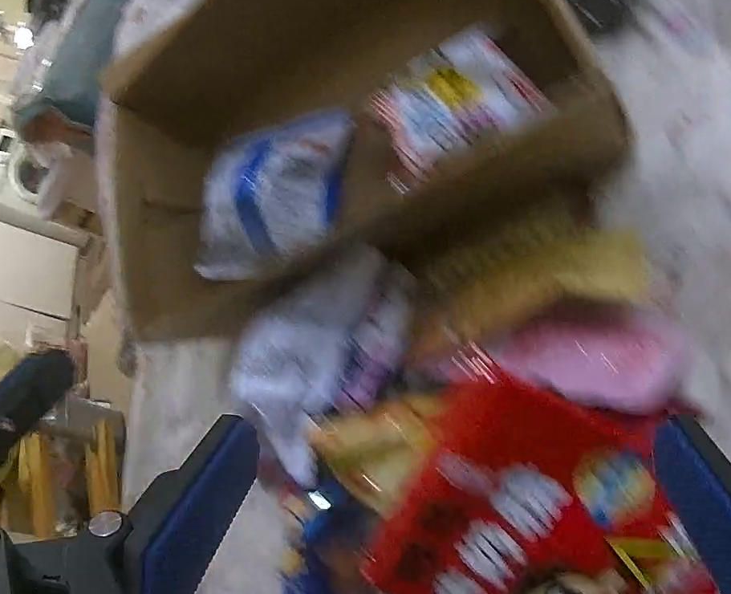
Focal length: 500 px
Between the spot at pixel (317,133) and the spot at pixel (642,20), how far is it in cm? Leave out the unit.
20.3

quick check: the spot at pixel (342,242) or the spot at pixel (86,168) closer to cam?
spot at pixel (342,242)

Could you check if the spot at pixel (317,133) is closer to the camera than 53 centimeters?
yes

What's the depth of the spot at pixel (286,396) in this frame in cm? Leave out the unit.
21.8

